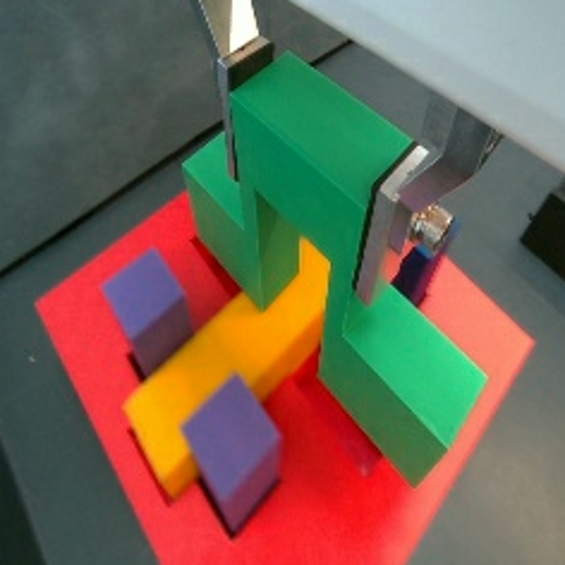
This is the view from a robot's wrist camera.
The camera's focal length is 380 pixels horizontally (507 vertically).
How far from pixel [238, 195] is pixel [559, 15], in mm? 156 millimeters
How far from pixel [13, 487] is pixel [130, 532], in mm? 81 millimeters
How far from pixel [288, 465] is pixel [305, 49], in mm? 370 millimeters
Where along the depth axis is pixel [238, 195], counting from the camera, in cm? 19.5 centimeters
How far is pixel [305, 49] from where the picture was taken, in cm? 44.2 centimeters
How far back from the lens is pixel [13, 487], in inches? 9.3 inches
